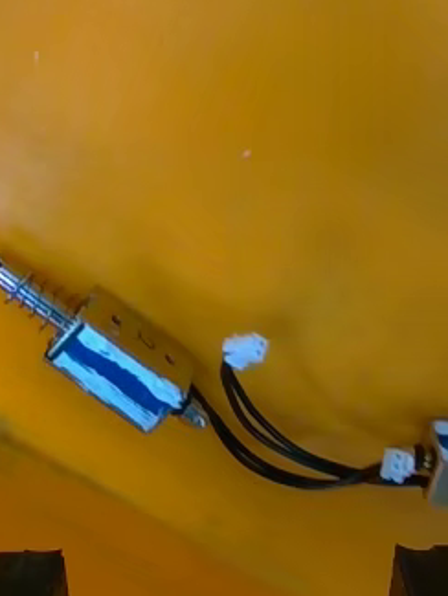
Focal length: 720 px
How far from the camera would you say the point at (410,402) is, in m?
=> 0.175
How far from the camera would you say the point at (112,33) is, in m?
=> 0.135
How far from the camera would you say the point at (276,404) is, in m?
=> 0.179
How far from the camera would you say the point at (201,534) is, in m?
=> 0.204
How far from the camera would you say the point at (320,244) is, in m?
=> 0.155
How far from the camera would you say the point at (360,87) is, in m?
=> 0.136
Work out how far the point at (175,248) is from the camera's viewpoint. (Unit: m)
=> 0.158
